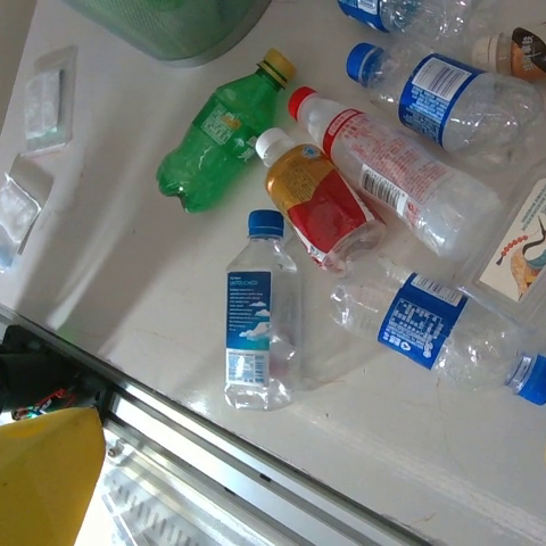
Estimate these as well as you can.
Operator: If the green bottle at (201, 167) were knocked directly away from the blue-capped bottle at (482, 116), would it slide toward the left or right edge of the picture?
Robot: left
Operator: From the camera's spot, on which side of the green bottle at (201, 167) should I tell someone to look for the blue-capped bottle at (482, 116), right or left?
Robot: right
